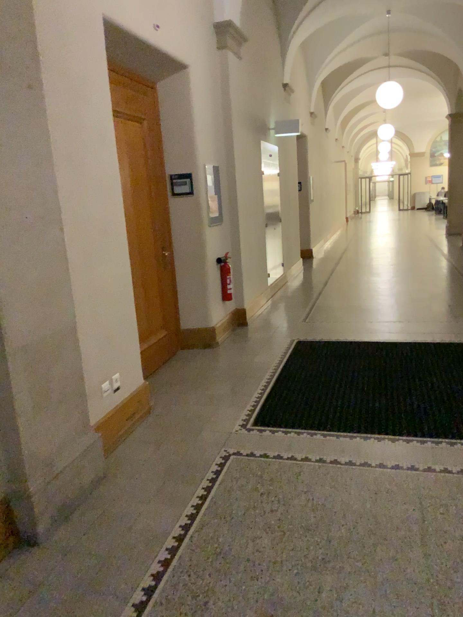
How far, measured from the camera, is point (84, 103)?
2977 mm

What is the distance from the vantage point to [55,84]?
99.1 inches

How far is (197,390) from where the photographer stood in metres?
4.05

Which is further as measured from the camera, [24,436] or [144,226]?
[144,226]

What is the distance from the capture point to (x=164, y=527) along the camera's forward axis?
2354 mm

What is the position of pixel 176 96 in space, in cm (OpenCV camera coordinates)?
(-50, -190, 471)

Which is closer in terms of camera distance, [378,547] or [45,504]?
[378,547]

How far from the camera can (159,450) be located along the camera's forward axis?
10.2 feet

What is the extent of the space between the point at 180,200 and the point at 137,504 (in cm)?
312

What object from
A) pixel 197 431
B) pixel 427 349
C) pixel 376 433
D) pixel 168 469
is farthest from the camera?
pixel 427 349

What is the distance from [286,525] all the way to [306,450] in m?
0.70

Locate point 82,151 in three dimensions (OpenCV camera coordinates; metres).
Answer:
(-0.86, -0.87, 2.95)

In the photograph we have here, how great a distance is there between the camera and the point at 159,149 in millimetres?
4723

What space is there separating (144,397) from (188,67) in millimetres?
3026

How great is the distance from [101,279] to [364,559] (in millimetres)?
2063

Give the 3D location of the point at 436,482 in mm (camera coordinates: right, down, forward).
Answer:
(1041, 912, 2578)

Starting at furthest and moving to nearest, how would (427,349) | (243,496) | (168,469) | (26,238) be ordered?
(427,349) > (168,469) > (243,496) > (26,238)

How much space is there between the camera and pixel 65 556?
220 cm

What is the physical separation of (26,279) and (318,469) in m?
1.78

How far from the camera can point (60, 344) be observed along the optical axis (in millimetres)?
2531

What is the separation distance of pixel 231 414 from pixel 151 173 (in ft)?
7.37

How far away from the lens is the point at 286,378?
416cm

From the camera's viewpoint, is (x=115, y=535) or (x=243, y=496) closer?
(x=115, y=535)
